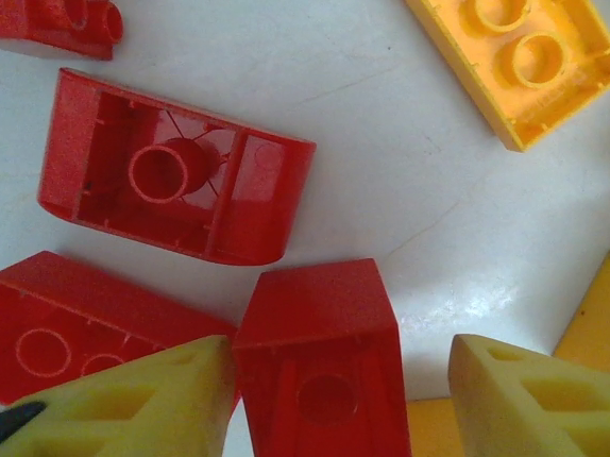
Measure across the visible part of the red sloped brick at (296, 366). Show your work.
True size ≈ 3.1 cm
Edge pixels: (237, 372), (400, 356)
Size in pixels = √((400 − 237)² + (372 − 356)²) = 164 px
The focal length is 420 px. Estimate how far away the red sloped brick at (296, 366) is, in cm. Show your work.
Depth = focal length × true size ÷ size in pixels = 420 × 3.1 ÷ 164 = 7.9 cm
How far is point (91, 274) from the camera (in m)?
0.109
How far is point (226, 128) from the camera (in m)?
0.090
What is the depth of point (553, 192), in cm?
11.7
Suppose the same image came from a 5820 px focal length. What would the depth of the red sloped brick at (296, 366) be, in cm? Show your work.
Depth = focal length × true size ÷ size in pixels = 5820 × 3.1 ÷ 164 = 110.0 cm
